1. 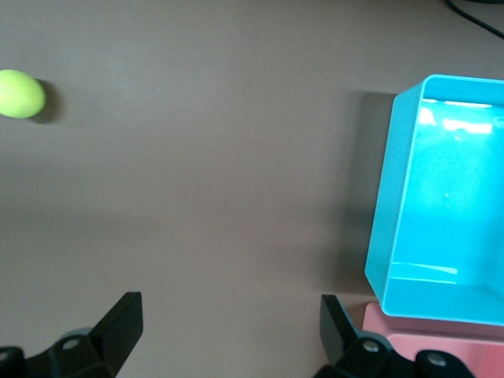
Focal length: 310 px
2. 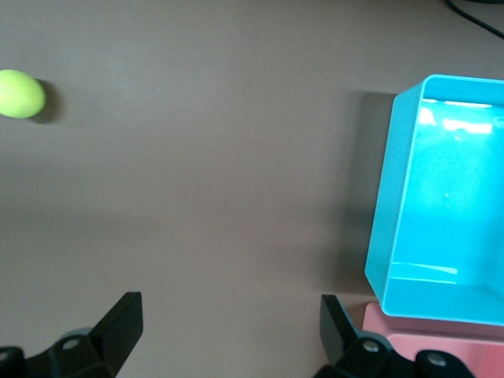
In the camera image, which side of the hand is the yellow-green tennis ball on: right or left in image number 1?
left
